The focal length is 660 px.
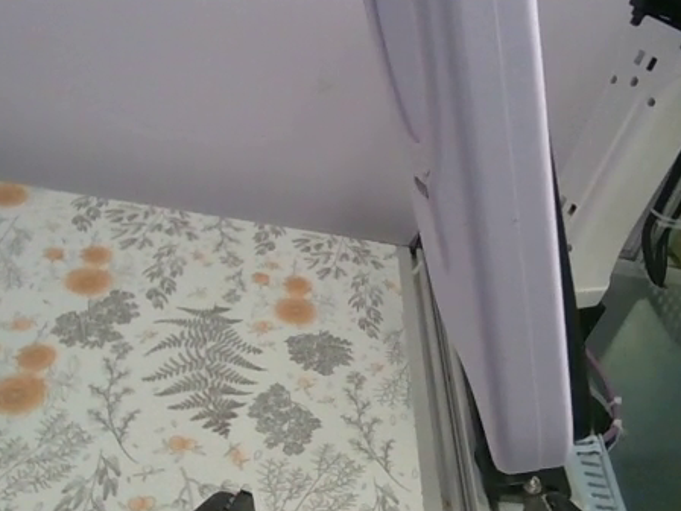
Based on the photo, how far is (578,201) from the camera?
452mm

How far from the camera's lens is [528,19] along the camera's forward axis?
0.260ft

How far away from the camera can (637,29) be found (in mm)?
408

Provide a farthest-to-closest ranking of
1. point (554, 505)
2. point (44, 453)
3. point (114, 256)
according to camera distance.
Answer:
point (114, 256), point (44, 453), point (554, 505)

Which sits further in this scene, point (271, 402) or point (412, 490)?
point (271, 402)

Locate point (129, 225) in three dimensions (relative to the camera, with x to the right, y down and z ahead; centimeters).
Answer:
(-22.3, -3.0, 71.8)

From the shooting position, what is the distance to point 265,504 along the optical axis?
46.8 centimetres

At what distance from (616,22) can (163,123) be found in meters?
0.512

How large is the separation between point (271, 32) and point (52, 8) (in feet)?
0.728

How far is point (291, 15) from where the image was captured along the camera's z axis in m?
0.704

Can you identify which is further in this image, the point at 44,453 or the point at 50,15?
the point at 50,15

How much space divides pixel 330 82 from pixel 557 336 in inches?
26.88

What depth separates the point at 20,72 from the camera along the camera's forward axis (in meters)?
0.736

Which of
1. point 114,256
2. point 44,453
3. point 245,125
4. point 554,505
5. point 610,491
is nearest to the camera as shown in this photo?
point 554,505

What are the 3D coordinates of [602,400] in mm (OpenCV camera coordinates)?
(253, 140, 611)

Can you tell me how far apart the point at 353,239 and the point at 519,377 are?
685 mm

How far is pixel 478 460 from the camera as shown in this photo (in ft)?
1.715

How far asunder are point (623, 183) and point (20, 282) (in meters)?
0.520

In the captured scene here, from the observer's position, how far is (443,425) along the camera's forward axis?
56.0cm

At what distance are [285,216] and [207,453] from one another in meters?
0.390

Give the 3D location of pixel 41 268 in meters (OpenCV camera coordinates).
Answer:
(-0.280, 0.013, 0.635)

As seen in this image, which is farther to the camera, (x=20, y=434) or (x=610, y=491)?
(x=610, y=491)

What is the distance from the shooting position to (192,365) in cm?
56.8
